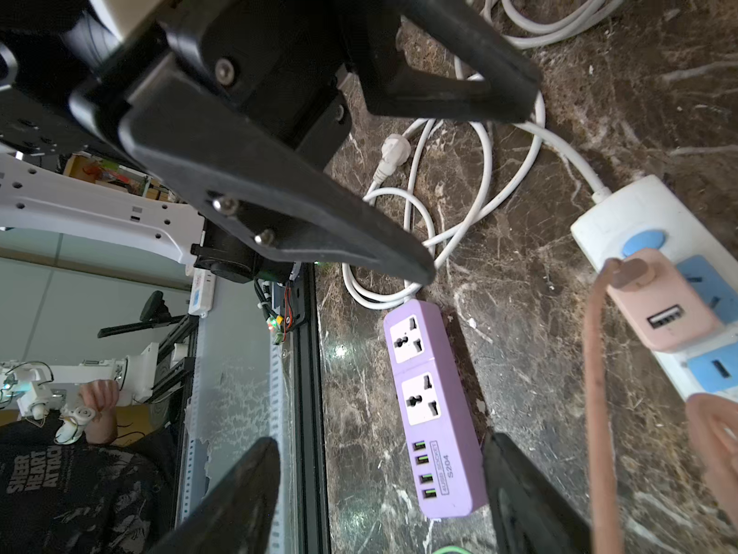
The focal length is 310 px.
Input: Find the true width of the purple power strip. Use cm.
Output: 5.6
